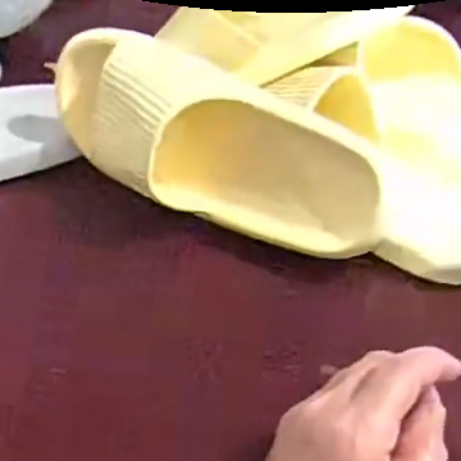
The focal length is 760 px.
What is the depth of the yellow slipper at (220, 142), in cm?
53.3
